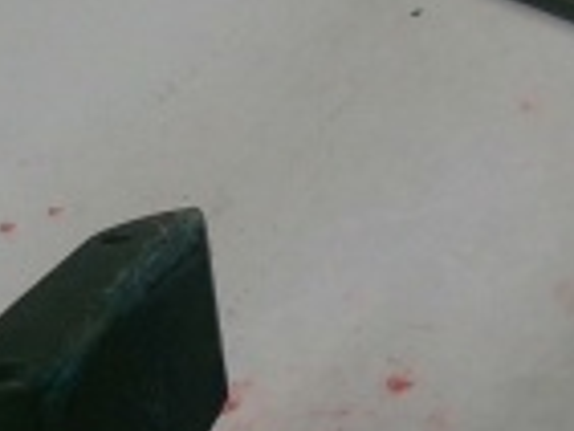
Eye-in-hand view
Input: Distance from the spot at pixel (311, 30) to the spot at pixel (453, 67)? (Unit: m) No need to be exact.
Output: ~0.04 metres.
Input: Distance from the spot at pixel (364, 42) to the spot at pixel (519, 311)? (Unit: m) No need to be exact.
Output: ~0.09 metres.
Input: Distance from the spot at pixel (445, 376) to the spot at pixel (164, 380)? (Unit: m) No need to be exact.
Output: ~0.06 metres.
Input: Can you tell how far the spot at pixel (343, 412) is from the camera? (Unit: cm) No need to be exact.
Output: ~15 centimetres.
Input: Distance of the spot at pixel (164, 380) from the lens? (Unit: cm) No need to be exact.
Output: ~10 centimetres.
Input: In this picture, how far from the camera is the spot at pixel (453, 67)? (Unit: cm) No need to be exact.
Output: ~19 centimetres.
